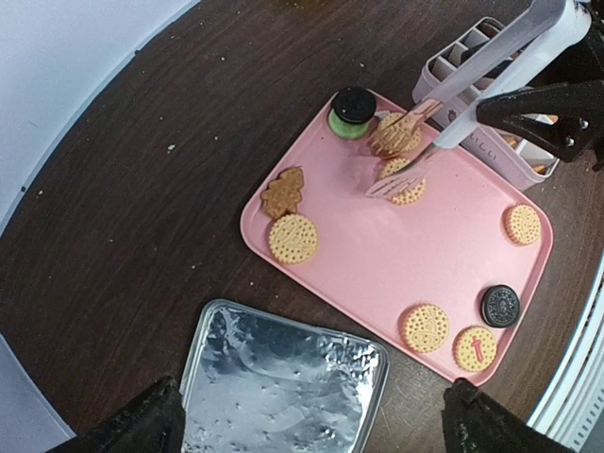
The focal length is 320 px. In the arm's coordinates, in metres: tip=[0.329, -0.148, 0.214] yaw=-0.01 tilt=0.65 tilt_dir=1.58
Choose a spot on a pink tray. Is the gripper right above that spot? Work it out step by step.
Pink tray: at (387, 259)
Spot straight below the gripper: (317, 340)
Offset right in the picture ~ 0.068 m
Offset up in the picture ~ 0.078 m
Picture right, in the arm's axes = (cos(yaw), sin(yaw)) = (cos(-0.01), sin(-0.01)) = (1.000, -0.010)
Picture up, in the arm's axes = (-sin(yaw), cos(yaw)) = (0.010, 1.000)
Move = offset right * picture right + offset up * picture up = 0.068 * (1.000, -0.010) + 0.078 * (0.010, 1.000) = (0.069, 0.077) m
Target = tip + move = (0.329, -0.148) + (0.069, 0.077) = (0.398, -0.071) m
Distance to move = sqrt(0.069**2 + 0.077**2) = 0.103 m
Lined up (within 0.02 m)? 0.103 >= 0.02, so no
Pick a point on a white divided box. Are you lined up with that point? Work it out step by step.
White divided box: at (511, 155)
Spot straight below the gripper: (317, 340)
Offset right in the picture ~ 0.202 m
Offset up in the picture ~ 0.176 m
Picture right, in the arm's axes = (cos(yaw), sin(yaw)) = (cos(-0.01), sin(-0.01)) = (1.000, -0.010)
Picture up, in the arm's axes = (-sin(yaw), cos(yaw)) = (0.010, 1.000)
Move = offset right * picture right + offset up * picture up = 0.202 * (1.000, -0.010) + 0.176 * (0.010, 1.000) = (0.204, 0.174) m
Target = tip + move = (0.329, -0.148) + (0.204, 0.174) = (0.533, 0.026) m
Distance to move = sqrt(0.204**2 + 0.174**2) = 0.268 m
Lined up (within 0.02 m)? 0.268 >= 0.02, so no
